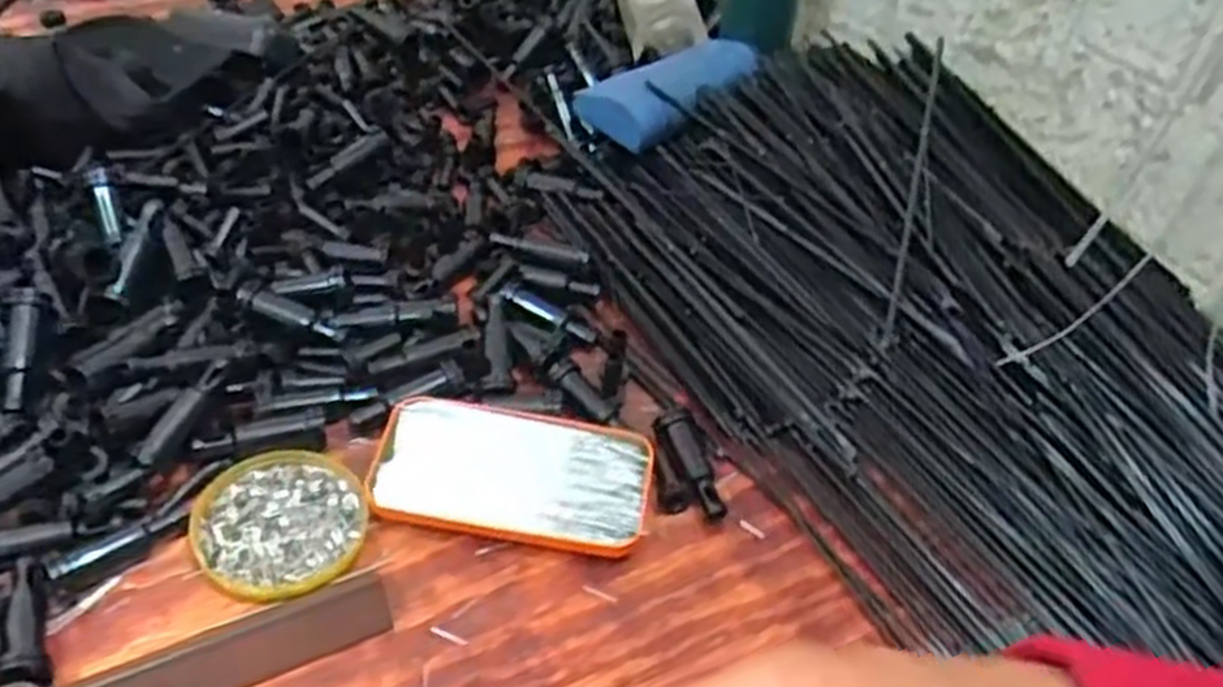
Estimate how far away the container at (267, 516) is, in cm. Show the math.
Edge pixels: (188, 526), (368, 526)
True span ≈ 9.2 cm
Span in pixels = 368 − 188 = 180 px
Focal length ≈ 1010 px
Depth = focal length × true span ÷ span in pixels = 1010 × 9.2 ÷ 180 = 51.6 cm
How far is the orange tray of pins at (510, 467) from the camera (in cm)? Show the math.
Edge pixels: (376, 451), (649, 499)
True span ≈ 14.9 cm
Span in pixels = √((649 − 376)² + (499 − 451)²) = 277 px
Depth = focal length × true span ÷ span in pixels = 1010 × 14.9 ÷ 277 = 54.3 cm
